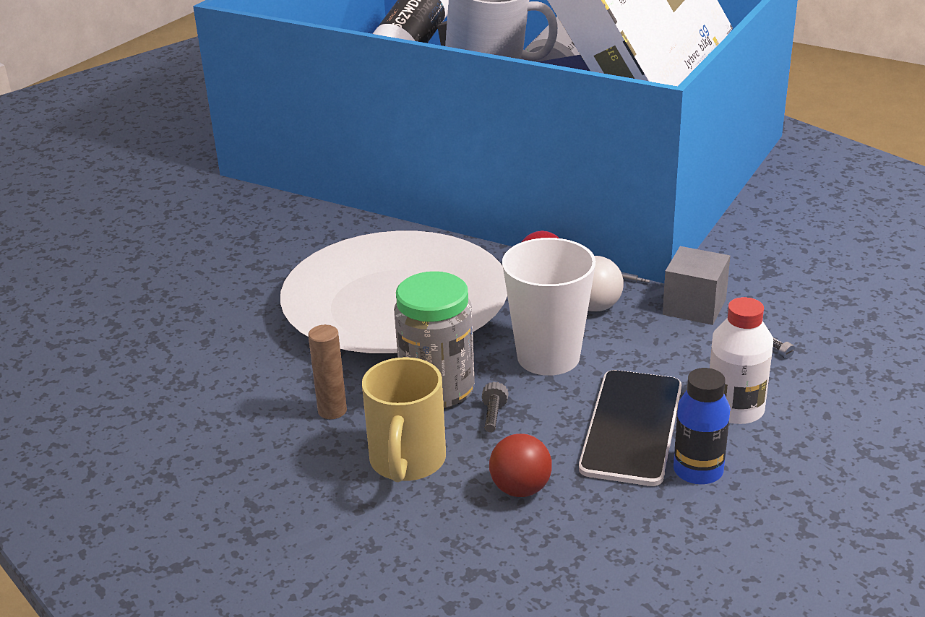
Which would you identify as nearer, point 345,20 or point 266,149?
point 266,149

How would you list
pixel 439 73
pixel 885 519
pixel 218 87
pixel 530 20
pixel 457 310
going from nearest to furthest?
pixel 885 519
pixel 457 310
pixel 439 73
pixel 218 87
pixel 530 20

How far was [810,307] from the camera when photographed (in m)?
1.26

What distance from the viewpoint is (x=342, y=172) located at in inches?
57.19

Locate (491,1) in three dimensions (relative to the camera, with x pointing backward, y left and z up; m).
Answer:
(-1.440, -0.034, 0.359)

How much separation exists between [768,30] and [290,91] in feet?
1.81

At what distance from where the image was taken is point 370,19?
1.76m

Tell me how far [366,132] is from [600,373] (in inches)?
16.59

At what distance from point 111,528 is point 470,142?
56.7cm

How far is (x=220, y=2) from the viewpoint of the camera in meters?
1.46

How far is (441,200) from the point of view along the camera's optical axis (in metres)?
1.40

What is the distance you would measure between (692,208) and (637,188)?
0.269ft

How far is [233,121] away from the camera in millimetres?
1499

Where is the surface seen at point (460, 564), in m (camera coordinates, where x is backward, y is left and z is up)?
(-0.973, 0.001, -0.202)

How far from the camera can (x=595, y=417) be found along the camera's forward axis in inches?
43.67

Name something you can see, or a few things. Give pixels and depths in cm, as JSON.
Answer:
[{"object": "ball", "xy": [520, 465], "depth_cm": 100.4}, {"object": "bottle", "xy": [743, 359], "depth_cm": 106.8}]

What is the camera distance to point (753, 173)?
150.7 cm

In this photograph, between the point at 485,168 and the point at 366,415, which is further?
the point at 485,168
